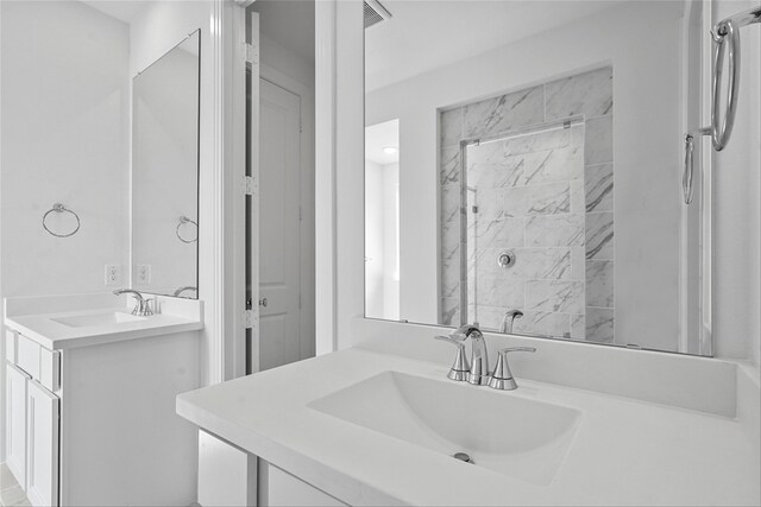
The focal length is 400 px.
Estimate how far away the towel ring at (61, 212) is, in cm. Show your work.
Endpoints: (41, 220), (81, 220)
Real size: about 22.1 cm
Size in the image = 81 - 41 = 40 px
Depth = focal length * real size / size in the image = 400 * 22.1 / 40 = 221.0 cm
